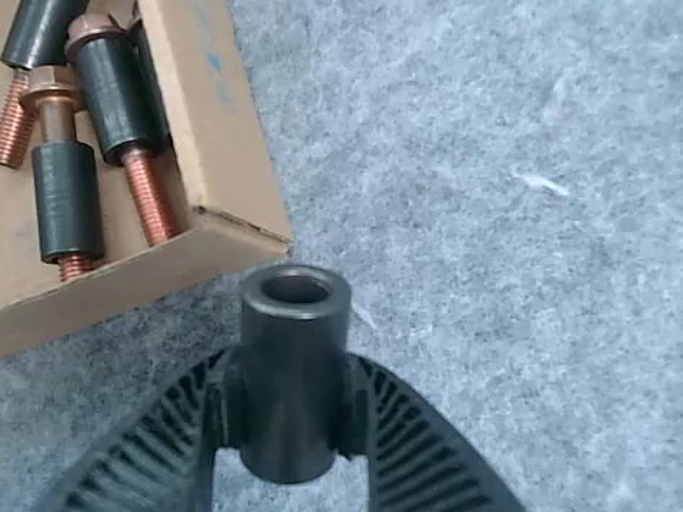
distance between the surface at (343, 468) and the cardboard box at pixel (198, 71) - 106 millimetres
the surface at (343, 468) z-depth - 171 millimetres
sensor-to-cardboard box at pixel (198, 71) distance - 152 millimetres
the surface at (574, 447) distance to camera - 157 millimetres
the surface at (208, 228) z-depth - 138 millimetres
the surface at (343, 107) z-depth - 183 millimetres
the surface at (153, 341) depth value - 192 millimetres
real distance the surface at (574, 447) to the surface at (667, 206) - 61 millimetres
